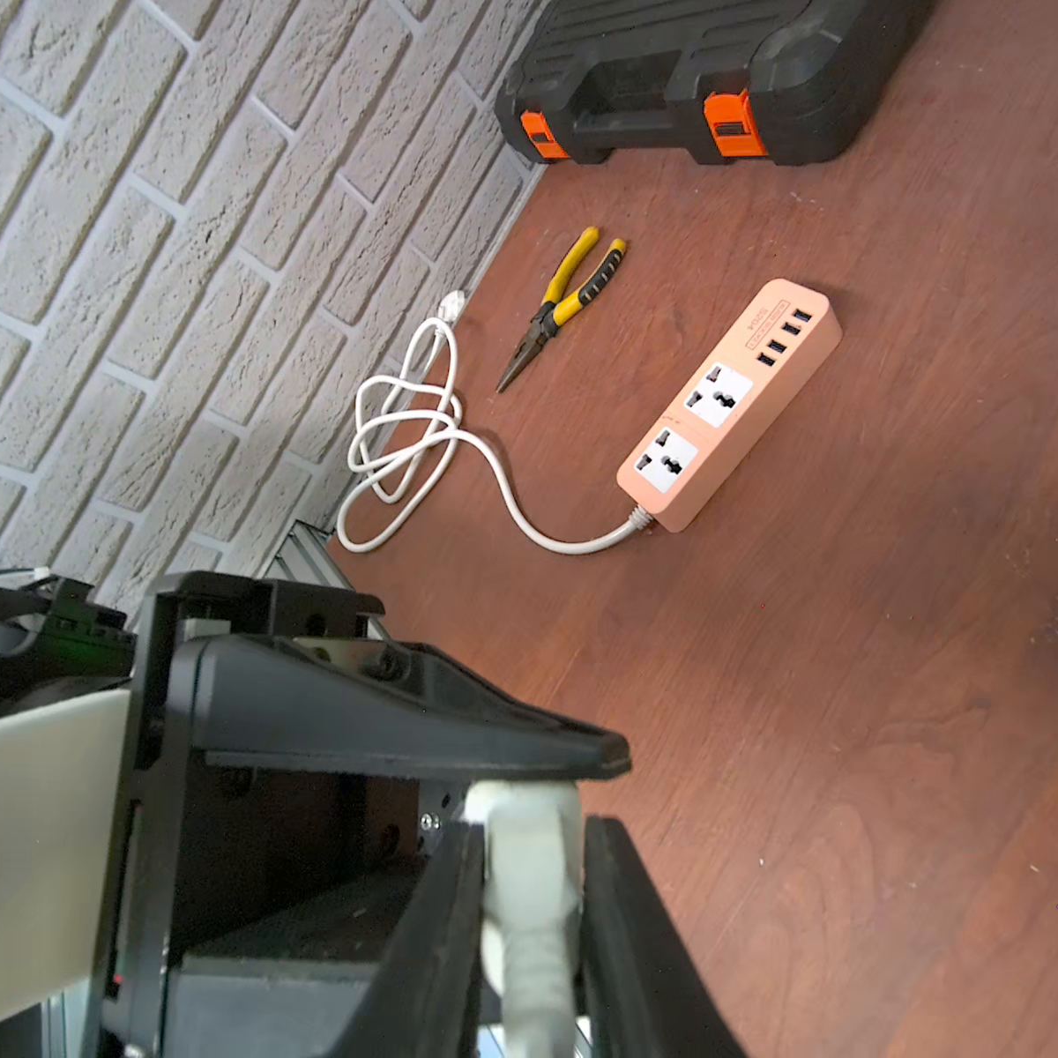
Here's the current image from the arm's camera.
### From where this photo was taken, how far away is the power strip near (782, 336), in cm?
The distance between the lens and the power strip near (782, 336) is 36 centimeters.

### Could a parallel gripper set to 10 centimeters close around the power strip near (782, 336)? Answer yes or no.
Yes

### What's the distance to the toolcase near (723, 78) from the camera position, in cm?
From where the picture was taken, the toolcase near (723, 78) is about 41 centimeters away.

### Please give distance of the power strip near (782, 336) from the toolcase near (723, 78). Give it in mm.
The power strip near (782, 336) and the toolcase near (723, 78) sit about 184 millimeters from each other.

